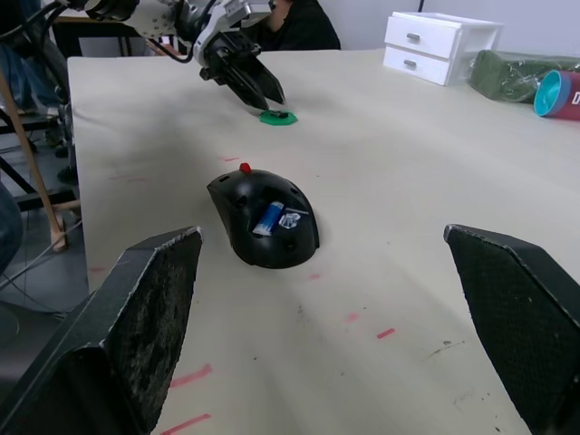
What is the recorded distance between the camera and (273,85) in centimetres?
44.3

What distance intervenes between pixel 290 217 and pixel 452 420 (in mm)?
134

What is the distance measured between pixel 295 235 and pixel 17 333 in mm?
294

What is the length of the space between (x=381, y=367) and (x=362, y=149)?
26.3 centimetres

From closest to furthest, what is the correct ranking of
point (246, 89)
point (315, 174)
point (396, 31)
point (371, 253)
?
point (371, 253), point (315, 174), point (246, 89), point (396, 31)

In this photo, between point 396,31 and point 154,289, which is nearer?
point 154,289

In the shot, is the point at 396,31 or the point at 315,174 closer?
the point at 315,174

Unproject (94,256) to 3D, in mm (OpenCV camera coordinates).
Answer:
(-121, 26, 222)

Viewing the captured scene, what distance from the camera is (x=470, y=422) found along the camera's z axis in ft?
0.487

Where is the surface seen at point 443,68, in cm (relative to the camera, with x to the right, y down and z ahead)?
(28.4, -26.7, 65.1)

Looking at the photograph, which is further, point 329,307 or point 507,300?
point 329,307

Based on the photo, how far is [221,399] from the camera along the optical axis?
0.500 ft

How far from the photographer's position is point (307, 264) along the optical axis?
0.750ft

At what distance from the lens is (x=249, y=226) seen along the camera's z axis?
0.223 metres

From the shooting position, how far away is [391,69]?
755mm

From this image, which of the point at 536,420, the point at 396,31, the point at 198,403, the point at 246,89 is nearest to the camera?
the point at 536,420

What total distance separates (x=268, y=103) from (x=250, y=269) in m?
0.306

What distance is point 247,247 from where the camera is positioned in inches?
8.67

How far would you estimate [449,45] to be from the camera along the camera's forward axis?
2.069ft

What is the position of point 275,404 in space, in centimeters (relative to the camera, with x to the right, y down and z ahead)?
(-0.6, 8.2, 15.2)

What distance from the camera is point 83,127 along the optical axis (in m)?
0.386

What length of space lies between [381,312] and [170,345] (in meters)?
0.147

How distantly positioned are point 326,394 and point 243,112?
0.366m
